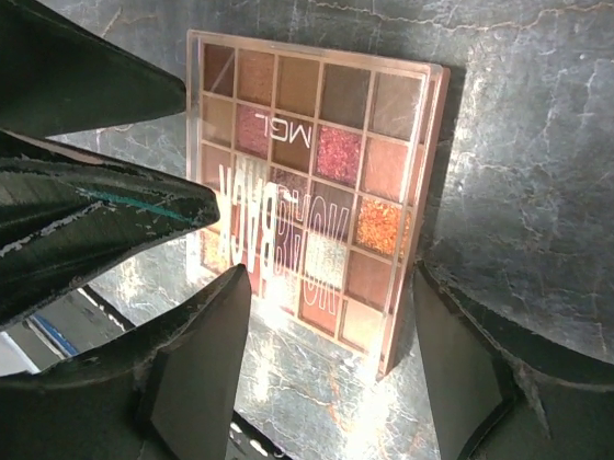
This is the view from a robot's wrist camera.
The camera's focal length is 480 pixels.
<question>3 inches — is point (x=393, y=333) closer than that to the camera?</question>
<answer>Nope</answer>
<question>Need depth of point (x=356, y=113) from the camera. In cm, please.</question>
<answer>14.6 centimeters</answer>
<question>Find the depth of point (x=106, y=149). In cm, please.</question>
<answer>25.6 centimeters</answer>
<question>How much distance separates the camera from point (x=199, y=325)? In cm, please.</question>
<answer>9.7 centimeters</answer>
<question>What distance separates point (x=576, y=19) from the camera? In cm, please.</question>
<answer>10.7 centimeters</answer>
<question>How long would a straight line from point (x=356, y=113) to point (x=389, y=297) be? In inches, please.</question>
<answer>2.4 inches</answer>
